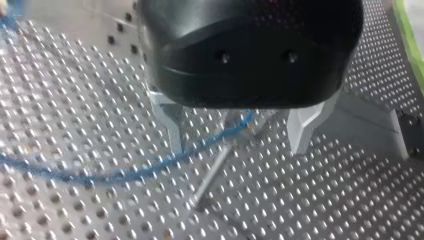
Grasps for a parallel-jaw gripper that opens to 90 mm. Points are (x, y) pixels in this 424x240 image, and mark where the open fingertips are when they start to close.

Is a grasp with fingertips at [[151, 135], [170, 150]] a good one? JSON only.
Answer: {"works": false, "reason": "misses"}

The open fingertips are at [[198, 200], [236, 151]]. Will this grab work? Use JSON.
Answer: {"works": true}

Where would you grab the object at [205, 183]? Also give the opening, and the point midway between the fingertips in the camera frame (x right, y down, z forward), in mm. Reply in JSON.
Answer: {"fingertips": [[199, 163], [227, 182]], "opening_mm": 30, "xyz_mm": [-2, 39, 269]}

